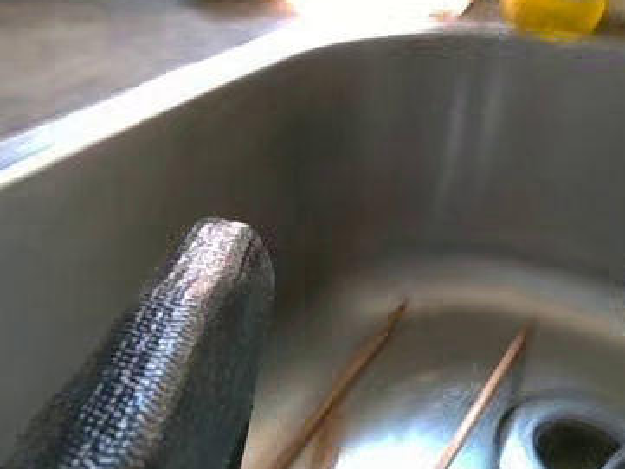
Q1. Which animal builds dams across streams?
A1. The beaver

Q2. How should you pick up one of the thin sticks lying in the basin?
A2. Close your grip gently around the middle of the stick so it doesn't snap or slip.

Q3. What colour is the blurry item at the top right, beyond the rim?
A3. It is yellow.

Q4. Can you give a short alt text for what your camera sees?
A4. Thin sticks in a metal sink

Q5. How far do you reckon the spot at (485, 433) is from the drain at (579, 440)? Give it in centimetres.
A5. I get 5.7cm.

Q6. camera to the drain at (579, 440) distance pls
Give it in centimetres.
A6. It's about 42.1cm away.

